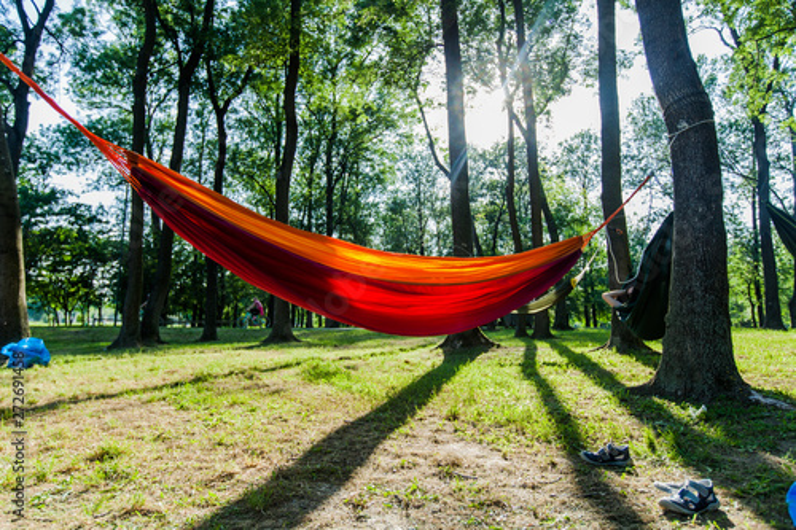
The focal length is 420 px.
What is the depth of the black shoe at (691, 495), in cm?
161.3
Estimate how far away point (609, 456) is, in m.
2.08
